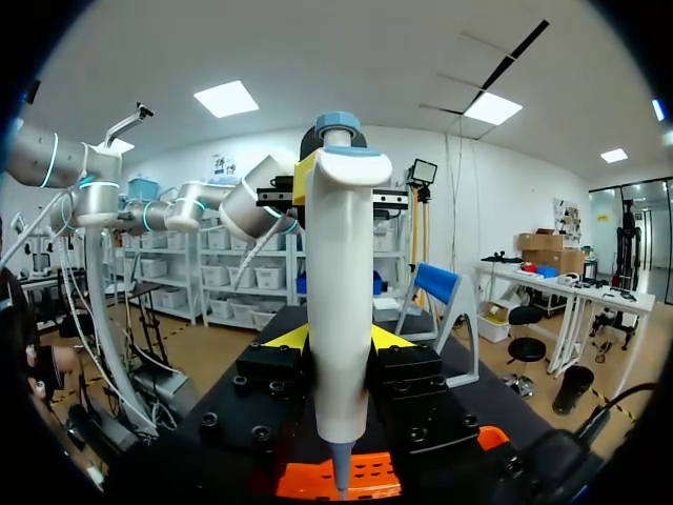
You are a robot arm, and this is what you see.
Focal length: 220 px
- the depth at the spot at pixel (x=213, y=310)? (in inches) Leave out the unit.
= 92.4
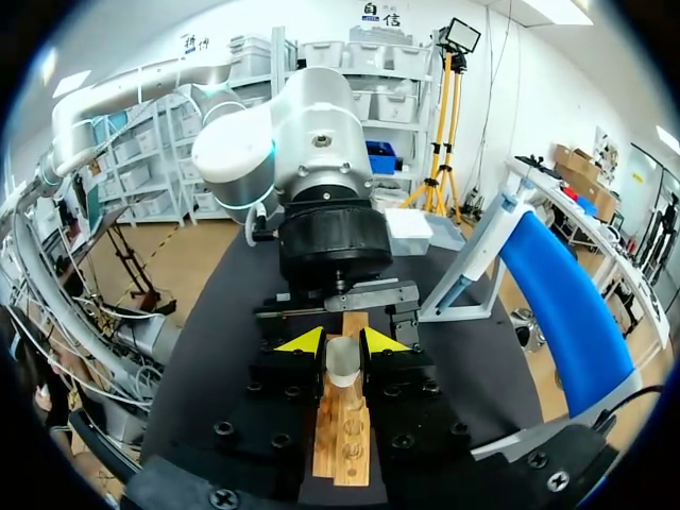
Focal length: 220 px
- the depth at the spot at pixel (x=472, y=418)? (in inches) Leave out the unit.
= 9.1
